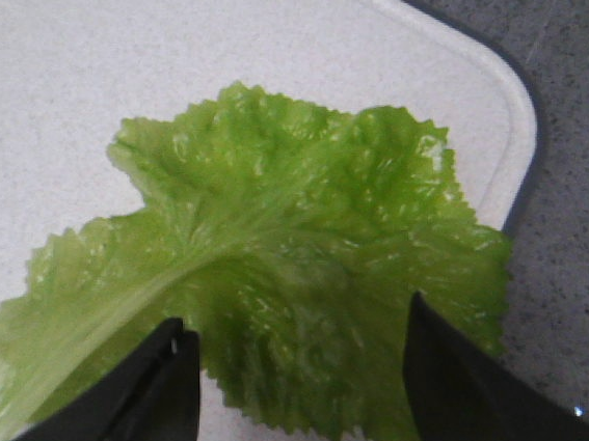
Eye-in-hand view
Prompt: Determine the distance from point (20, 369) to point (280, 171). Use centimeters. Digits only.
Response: 9.1

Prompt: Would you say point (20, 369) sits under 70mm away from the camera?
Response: No

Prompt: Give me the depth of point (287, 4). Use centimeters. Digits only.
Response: 20.4

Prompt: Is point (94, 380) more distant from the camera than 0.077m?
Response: Yes

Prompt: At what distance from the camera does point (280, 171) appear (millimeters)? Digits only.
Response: 165

